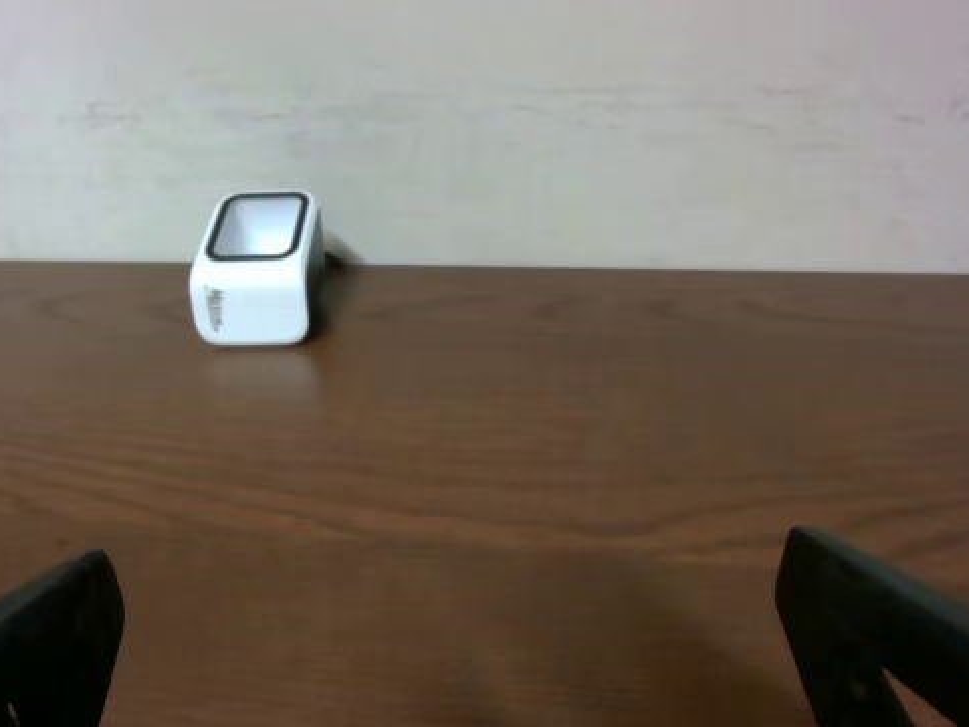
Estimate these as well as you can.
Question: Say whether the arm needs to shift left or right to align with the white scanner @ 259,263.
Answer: left

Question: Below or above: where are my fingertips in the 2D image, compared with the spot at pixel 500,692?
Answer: above

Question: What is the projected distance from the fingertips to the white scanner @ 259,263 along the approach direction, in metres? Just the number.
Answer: 0.388

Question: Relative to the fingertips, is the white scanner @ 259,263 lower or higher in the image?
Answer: higher

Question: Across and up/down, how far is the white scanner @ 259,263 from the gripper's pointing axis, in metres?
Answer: 0.129 left, then 0.062 down

